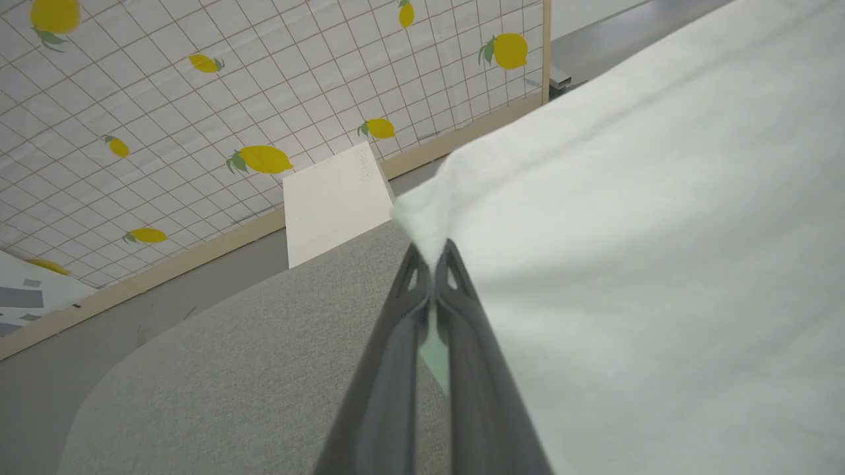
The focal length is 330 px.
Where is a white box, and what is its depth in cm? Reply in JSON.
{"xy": [333, 202], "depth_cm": 68.5}
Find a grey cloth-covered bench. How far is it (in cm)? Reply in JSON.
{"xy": [251, 377], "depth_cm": 25.0}
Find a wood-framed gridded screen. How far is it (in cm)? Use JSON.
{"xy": [198, 99], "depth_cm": 59.4}
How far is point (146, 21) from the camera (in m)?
0.49
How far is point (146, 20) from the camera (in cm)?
48.7
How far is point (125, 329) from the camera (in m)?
0.84
